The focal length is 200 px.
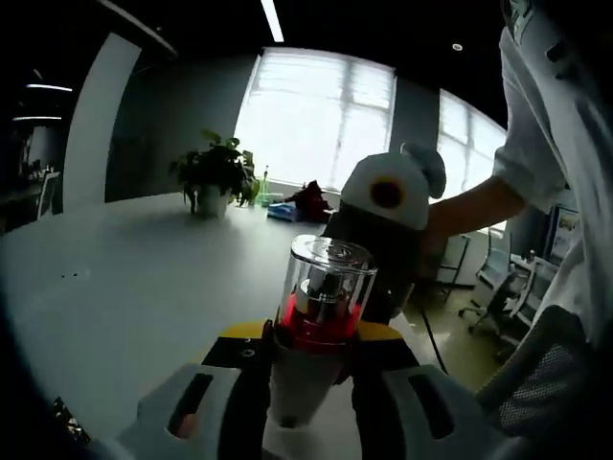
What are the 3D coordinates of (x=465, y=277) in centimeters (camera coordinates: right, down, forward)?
(233.4, 71.8, 234.7)

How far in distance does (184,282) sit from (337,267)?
32.2 cm

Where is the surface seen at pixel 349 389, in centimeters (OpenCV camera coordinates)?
(4.1, 17.1, 16.5)

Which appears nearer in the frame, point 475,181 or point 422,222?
point 422,222

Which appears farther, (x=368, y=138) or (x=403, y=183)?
(x=368, y=138)

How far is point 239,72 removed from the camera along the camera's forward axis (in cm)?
186.6

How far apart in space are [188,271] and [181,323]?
148 mm

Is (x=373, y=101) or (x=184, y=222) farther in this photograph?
(x=373, y=101)

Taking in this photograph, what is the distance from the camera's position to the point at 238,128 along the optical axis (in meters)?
2.084

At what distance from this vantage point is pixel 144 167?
2.033 metres

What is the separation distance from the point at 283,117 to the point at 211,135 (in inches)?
63.68

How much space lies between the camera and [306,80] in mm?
1951

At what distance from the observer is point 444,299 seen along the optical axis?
200.5cm

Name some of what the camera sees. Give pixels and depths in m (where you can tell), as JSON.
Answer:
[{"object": "bottle", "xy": [321, 331], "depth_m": 0.084}, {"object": "white table", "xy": [115, 278]}, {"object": "potted plant", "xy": [213, 177], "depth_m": 0.664}]

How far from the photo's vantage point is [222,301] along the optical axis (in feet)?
0.917

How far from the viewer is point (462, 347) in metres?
1.160

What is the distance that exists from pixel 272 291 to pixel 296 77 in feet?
8.280

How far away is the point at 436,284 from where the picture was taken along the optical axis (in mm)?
2389
